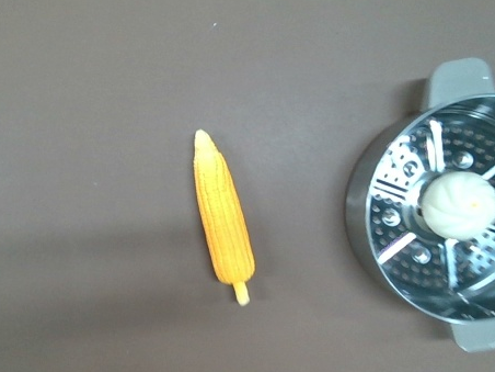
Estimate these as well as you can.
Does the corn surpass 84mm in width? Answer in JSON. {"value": false}
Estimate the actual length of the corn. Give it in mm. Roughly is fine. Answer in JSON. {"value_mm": 213}
